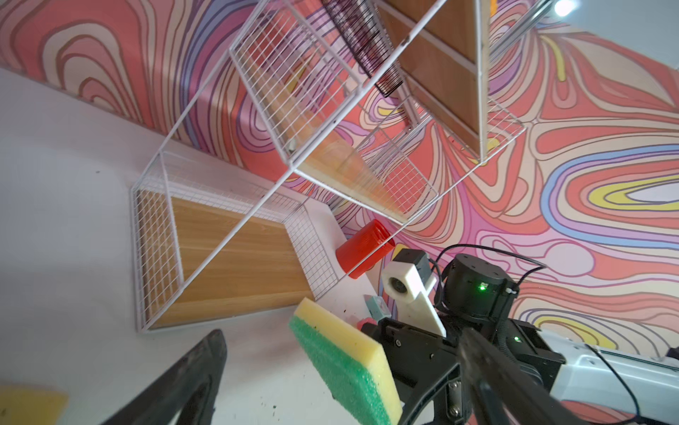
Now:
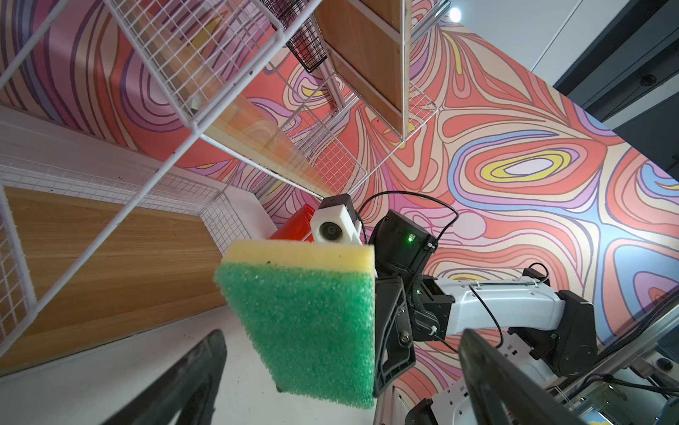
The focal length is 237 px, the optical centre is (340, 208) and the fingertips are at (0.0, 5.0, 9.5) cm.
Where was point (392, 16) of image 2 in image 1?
[468, 49]
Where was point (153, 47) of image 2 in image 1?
[266, 101]
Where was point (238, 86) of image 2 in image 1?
[325, 132]
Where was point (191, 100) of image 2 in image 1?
[289, 142]
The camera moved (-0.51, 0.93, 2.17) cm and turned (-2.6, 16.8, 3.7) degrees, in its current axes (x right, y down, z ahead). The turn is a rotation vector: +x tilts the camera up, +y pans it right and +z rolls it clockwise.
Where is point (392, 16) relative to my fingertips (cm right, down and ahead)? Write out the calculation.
Match in image 1: (468, 49)
Lens distortion: small
Corrected for the turn = (468, 49) rotated by (2.6, -16.8, -3.7) degrees = (381, 44)
Parallax in y = 44 - 16 = 28 px
Pixels from centre = 44 - 208 = -164 px
Depth = (focal length * move down - pixels from centre * move ahead) / parallax = (237 * 0.93 - (-164) * 2.17) / 28 = (220.41 - (-355.88)) / 28 = 576.29 / 28 = 20.6 cm
Right of the camera ~ 4.5 cm
Down from the camera ~ -15.7 cm
From the fingertips = (right, down, depth) - fingertips = (4.5, -15.7, 20.6) - (0.0, 5.0, 9.5) = (4.5, -20.7, 11.1) cm
Between the fingers? no
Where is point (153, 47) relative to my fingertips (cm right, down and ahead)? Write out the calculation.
Match in image 1: (266, 101)
Lens distortion: small
Corrected for the turn = (266, 101) rotated by (2.6, -16.8, -3.7) degrees = (167, 78)
Parallax in y = 78 - 47 = 31 px
Pixels from centre = 78 - 208 = -130 px
Depth = (focal length * move down - pixels from centre * move ahead) / parallax = (237 * 0.93 - (-130) * 2.17) / 31 = (220.41 - (-282.1)) / 31 = 502.51 / 31 = 16.2 cm
Right of the camera ~ -12.8 cm
Down from the camera ~ -10.3 cm
From the fingertips = (right, down, depth) - fingertips = (-12.8, -10.3, 16.2) - (0.0, 5.0, 9.5) = (-12.8, -15.3, 6.7) cm
Between the fingers? no
